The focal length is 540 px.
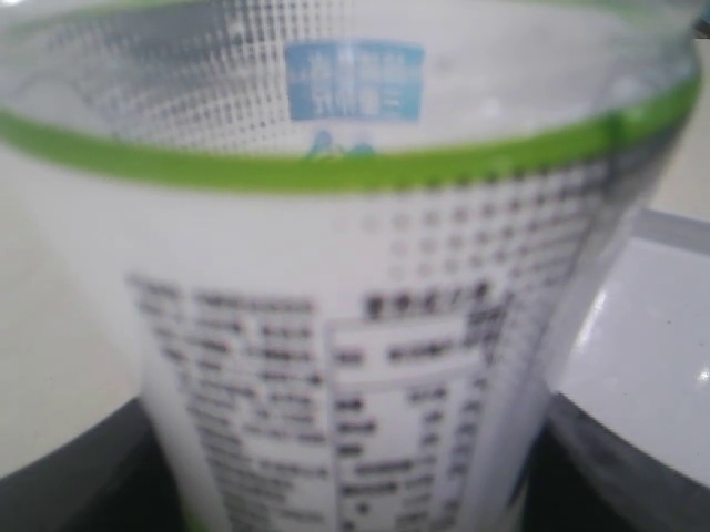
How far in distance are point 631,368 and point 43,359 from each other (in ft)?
0.73

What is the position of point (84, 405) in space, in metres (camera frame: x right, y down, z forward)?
(-0.096, 0.059, 0.198)

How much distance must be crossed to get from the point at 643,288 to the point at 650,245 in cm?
3.6

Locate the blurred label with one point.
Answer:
(366,333)

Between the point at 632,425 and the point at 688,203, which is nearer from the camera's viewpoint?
the point at 632,425

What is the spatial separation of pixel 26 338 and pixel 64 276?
1.75 inches

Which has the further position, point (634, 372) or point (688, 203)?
point (688, 203)

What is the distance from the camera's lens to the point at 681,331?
214 mm

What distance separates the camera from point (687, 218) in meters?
0.26

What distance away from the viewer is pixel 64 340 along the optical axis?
0.23m

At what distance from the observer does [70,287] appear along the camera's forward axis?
0.26m

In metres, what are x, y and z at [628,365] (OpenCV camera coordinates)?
(0.100, 0.045, 0.201)

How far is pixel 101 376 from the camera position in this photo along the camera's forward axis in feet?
0.69

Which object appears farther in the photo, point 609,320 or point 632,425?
point 609,320

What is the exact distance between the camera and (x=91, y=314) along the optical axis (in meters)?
0.24

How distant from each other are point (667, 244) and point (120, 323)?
0.25 meters

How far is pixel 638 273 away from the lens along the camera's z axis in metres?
0.25

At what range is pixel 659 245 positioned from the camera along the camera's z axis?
10.36 inches
